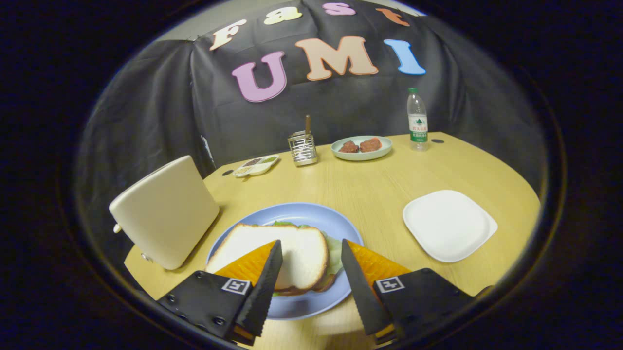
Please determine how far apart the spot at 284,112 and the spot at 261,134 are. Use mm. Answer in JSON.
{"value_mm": 191}
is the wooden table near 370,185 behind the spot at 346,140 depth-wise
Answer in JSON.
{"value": false}
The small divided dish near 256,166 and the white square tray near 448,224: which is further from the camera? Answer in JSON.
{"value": "small divided dish"}
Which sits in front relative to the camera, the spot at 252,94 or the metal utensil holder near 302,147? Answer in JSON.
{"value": "metal utensil holder near 302,147"}
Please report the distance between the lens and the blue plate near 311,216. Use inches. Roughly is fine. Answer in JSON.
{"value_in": 10}
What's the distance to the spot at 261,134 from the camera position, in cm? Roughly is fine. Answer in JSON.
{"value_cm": 81}
